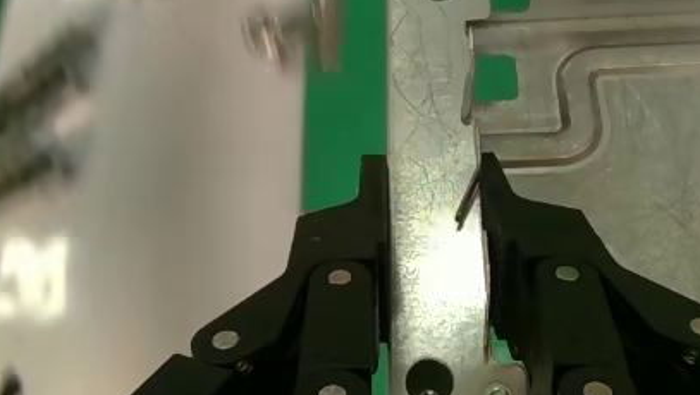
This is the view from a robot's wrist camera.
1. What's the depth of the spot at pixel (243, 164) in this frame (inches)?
22.7 inches
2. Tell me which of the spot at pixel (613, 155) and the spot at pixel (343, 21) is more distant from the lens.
The spot at pixel (343, 21)
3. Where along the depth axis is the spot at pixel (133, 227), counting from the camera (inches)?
24.2 inches
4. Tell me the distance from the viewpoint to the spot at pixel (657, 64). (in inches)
7.7 inches
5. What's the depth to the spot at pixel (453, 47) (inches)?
6.7 inches
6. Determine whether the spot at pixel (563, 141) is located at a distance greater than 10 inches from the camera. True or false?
False
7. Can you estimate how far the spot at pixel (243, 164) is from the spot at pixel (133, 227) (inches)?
4.4 inches
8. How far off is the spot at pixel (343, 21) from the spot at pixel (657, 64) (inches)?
10.1 inches
